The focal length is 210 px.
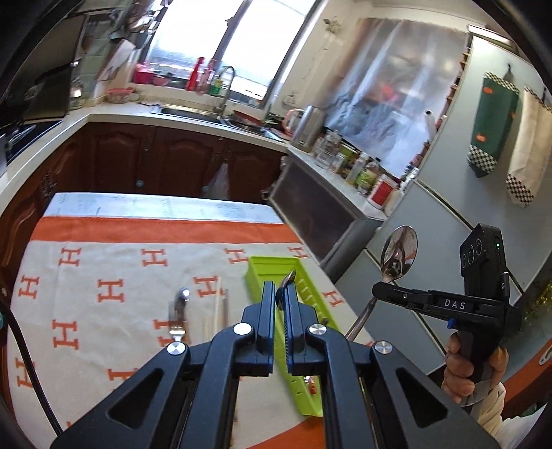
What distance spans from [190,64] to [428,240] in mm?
1684

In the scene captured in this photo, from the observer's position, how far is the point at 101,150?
2.199 feet

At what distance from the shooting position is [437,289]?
0.518 metres

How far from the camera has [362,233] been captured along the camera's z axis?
2.637ft

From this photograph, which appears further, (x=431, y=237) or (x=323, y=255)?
(x=323, y=255)

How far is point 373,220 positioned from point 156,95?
1.469 metres

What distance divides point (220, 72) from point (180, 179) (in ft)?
2.712

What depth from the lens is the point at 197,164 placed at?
982mm

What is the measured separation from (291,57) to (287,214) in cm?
130.2

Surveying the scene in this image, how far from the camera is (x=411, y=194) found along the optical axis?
2.008 ft

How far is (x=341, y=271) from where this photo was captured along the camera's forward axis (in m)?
0.918

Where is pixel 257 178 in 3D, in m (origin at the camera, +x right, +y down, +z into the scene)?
(-0.102, -0.324, 1.205)

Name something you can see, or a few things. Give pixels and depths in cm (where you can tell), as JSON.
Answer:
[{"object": "fork", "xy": [177, 323], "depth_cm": 27.1}, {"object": "small steel spoon", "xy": [278, 294]}]

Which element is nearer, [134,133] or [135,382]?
[135,382]

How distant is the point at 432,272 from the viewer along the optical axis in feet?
1.776

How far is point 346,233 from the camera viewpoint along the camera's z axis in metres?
0.824

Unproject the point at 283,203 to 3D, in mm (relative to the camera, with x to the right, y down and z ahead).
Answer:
(44, -170, 1175)

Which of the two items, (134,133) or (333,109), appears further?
(333,109)
